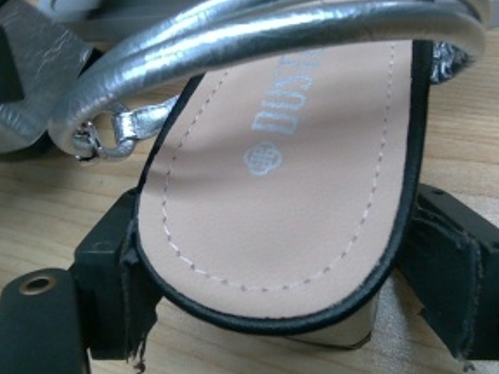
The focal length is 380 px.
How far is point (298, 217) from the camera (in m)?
0.060
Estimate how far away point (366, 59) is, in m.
0.070
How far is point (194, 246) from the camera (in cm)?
6.2
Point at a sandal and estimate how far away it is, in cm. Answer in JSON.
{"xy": [278, 180], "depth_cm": 6.9}
